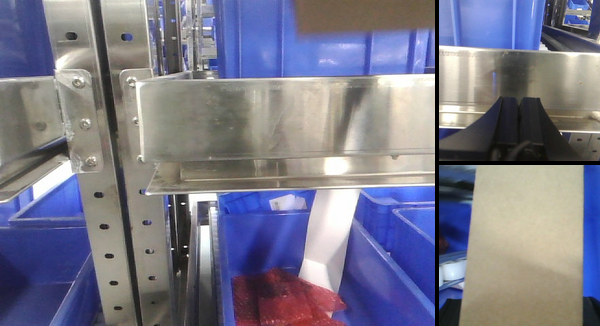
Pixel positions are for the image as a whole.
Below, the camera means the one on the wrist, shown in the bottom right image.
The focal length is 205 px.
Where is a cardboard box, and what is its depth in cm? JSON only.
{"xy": [523, 267], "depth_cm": 8.4}
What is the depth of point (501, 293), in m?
0.082
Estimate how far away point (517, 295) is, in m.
0.082
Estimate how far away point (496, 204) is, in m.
0.088
